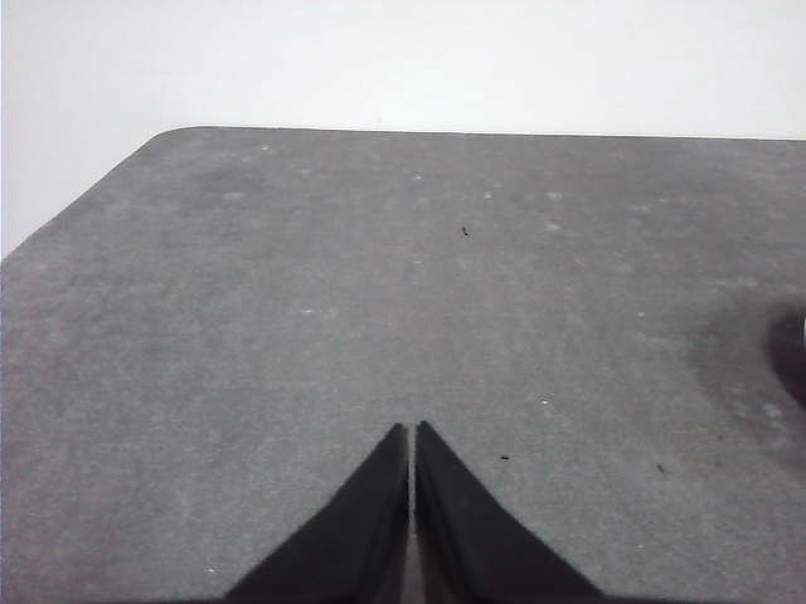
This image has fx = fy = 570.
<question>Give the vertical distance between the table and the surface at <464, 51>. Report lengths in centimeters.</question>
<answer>Roughly 9.1 cm.</answer>
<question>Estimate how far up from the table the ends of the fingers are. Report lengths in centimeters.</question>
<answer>Roughly 11.7 cm.</answer>
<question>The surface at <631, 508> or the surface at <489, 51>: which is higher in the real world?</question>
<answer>The surface at <489, 51>.</answer>
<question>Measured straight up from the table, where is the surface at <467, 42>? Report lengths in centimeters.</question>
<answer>Roughly 10.1 cm.</answer>
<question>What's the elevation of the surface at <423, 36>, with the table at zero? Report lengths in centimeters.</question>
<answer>Roughly 10.6 cm.</answer>
